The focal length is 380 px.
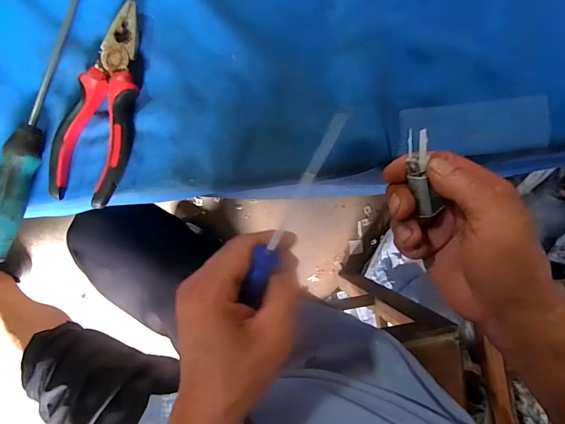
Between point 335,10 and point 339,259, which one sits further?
point 339,259

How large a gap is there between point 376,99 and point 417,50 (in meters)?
0.05

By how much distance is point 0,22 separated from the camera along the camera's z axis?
0.28m

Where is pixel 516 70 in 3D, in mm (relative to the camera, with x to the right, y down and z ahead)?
(176, -109, 324)

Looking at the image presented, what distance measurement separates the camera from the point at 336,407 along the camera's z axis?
1.094ft

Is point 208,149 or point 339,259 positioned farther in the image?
point 339,259

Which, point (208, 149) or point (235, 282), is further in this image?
point (208, 149)

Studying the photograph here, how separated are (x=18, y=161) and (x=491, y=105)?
0.37 m

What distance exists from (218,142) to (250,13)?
0.10 metres

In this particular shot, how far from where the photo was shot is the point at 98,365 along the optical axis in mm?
530

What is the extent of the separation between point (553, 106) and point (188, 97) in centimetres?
28.5

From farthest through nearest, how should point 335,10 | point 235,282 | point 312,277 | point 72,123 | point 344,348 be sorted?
point 312,277 > point 344,348 > point 335,10 > point 72,123 > point 235,282

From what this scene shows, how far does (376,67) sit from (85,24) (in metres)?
0.23

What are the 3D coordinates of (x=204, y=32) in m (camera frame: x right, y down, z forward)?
(-0.064, -0.144, 0.298)

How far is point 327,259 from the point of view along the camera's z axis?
3.124 ft

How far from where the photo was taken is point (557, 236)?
0.86 m

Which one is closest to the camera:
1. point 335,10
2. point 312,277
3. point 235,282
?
point 235,282

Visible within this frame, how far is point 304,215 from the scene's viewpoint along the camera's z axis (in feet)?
3.10

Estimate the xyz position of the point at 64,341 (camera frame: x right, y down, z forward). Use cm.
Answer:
(-35.7, 21.3, 57.1)

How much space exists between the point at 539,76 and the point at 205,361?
0.33m

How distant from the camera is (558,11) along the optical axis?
33.2cm

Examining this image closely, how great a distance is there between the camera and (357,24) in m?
0.31

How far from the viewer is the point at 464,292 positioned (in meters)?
0.29
